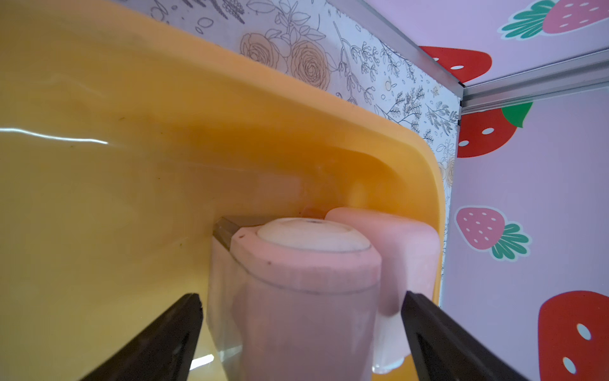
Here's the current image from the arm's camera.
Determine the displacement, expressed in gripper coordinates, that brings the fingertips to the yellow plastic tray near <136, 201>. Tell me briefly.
It's 8.4 cm left, 3.3 cm up and 3.0 cm forward.

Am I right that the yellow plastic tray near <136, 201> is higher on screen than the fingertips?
Yes.

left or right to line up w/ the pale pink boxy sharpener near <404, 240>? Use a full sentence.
To bring the tool in line with the pale pink boxy sharpener near <404, 240>, nudge it right.

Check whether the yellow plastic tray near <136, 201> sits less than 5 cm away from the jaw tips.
no

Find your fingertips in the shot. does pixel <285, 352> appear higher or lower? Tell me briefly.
Pixel <285, 352> is lower in the shot.

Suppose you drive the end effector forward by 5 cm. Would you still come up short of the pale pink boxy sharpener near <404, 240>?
no

